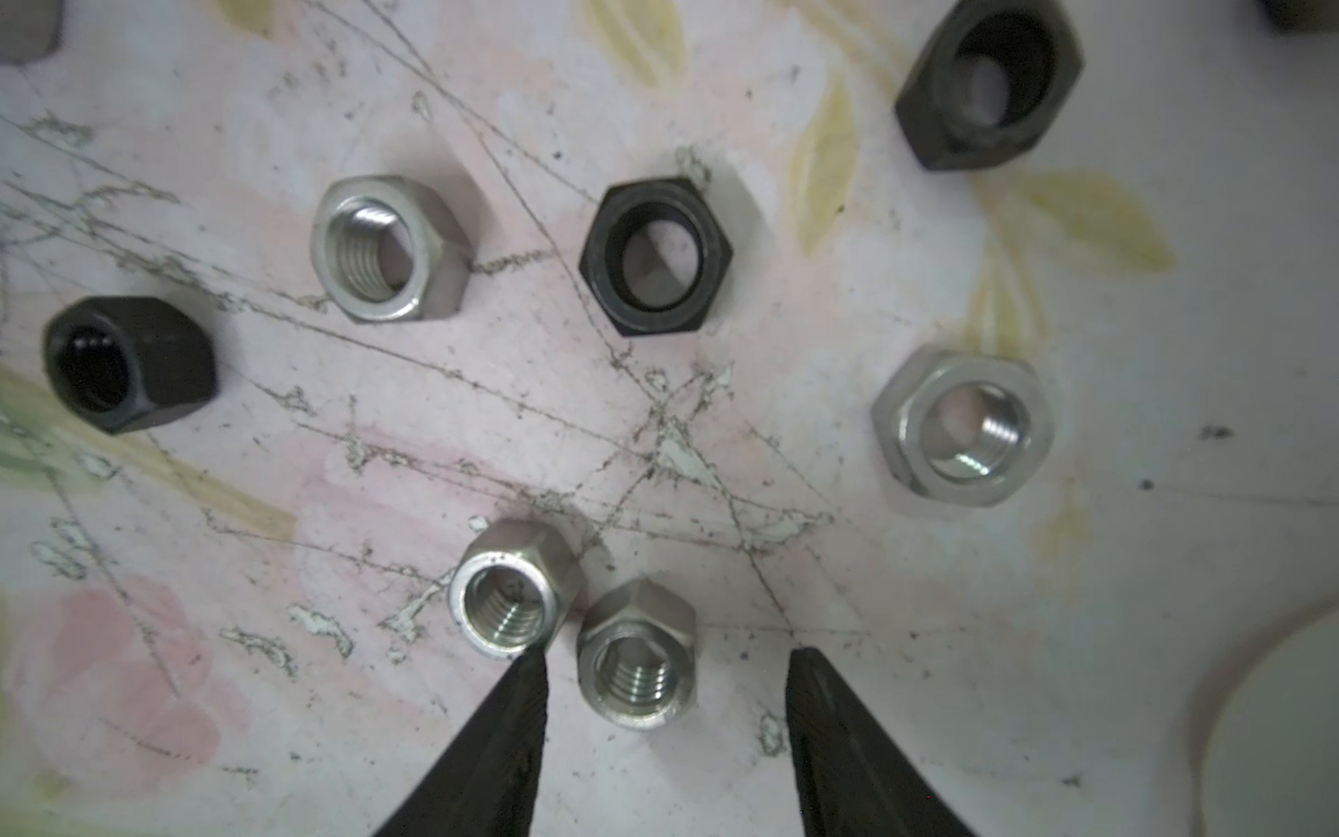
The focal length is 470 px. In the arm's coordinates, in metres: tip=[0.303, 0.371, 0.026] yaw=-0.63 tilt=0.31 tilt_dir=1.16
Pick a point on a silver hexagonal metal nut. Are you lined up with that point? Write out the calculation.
Silver hexagonal metal nut: pixel (636, 656)
Spot straight below the gripper: (665, 680)
Gap right in the picture ≈ -0.007 m
Gap up in the picture ≈ 0.001 m
Picture right, in the arm's axes = (cos(yaw), sin(yaw)) = (cos(-0.63), sin(-0.63)) = (0.808, -0.589)
Picture up, in the arm's axes = (-sin(yaw), cos(yaw)) = (0.589, 0.808)
Move = gap right · picture right + gap up · picture up = -0.007 · (0.808, -0.589) + 0.001 · (0.589, 0.808) = (-0.005, 0.005) m
New position = tip + move = (0.303, 0.371) + (-0.005, 0.005) = (0.298, 0.376) m
Distance to move = √((-0.005)² + 0.005²) = 0.007 m
Lined up (within 0.02 m)? 0.007 < 0.02, so yes
